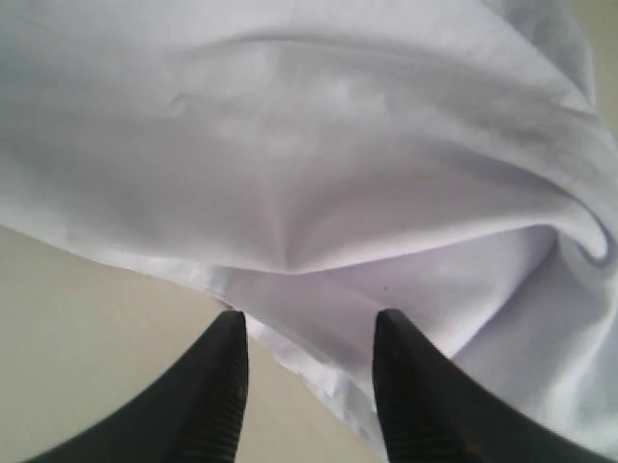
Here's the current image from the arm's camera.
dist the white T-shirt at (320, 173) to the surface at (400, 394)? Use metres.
Best guess: 0.114 metres.
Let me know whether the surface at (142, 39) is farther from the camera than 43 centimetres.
no
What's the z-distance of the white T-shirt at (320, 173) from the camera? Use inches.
About 7.7 inches from the camera.
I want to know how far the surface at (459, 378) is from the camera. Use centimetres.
Maybe 8.4 centimetres.
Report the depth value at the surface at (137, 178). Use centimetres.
Its depth is about 18.8 centimetres.
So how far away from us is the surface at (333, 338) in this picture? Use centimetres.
Roughly 17.9 centimetres.
